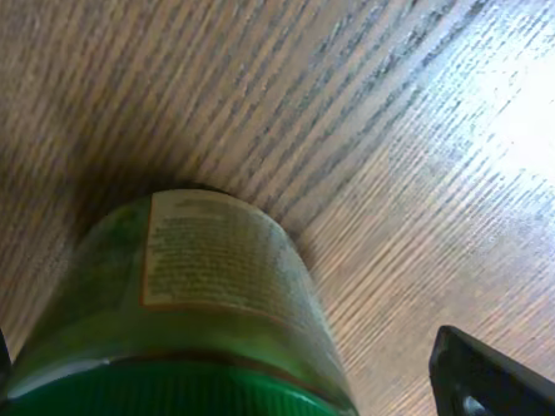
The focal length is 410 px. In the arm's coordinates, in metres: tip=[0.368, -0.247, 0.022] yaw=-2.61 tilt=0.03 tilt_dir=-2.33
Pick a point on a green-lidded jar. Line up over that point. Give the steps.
Green-lidded jar: at (179, 338)
Going straight down, the gripper lands at: (221, 273)
Error right in the image ~ -0.007 m
Error up in the image ~ 0.028 m (measured parallel to the ground, though from here the point appears below the landing spot)
Image right, in the arm's axes = (cos(yaw), sin(yaw)) = (cos(-2.61), sin(-2.61)) = (-0.862, -0.507)
Image up, in the arm's axes = (-sin(yaw), cos(yaw)) = (0.507, -0.862)
Move = error right * image right + error up * image up = -0.007 * (-0.862, -0.507) + 0.028 * (0.507, -0.862) = (0.020, -0.021) m
Target = tip + move = (0.368, -0.247) + (0.020, -0.021) = (0.388, -0.268) m
Length of the move = sqrt(0.020**2 + (-0.021)**2) = 0.029 m
Already lined up (within 0.02 m)? 0.029 >= 0.02, so no
